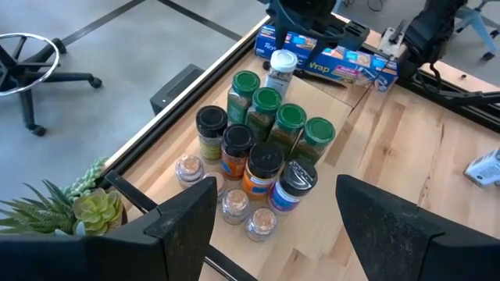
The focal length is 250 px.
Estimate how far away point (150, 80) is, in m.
1.59
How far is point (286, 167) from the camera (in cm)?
32.0
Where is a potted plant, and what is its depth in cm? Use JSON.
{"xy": [80, 211], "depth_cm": 33.4}
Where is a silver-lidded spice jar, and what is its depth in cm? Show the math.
Position in the image: (262, 219)
Edges: (251, 215), (271, 233)
Size in the image = √((271 - 251)² + (233 - 215)²) = 27 px
True size ≈ 3.5 cm
Depth = focal length · true size / size in the image = 250 · 3.5 / 27 = 32.4 cm
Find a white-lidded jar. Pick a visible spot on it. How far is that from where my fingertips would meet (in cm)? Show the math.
Where the fingertips would meet: pixel (275, 186), depth ≈ 11.0 cm
White-lidded jar: pixel (283, 58), depth ≈ 43.0 cm
Ahead = object depth - fingertip depth = 43.0 - 11.0 = 32.0 cm
Right of the fingertips ≈ 4.5 cm
Down from the fingertips ≈ -16.3 cm
Distance = √(ahead² + right² + down²) = √(32.0² + 4.5² + (-16.3)²) = 36.2 cm
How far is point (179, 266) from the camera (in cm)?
6.8
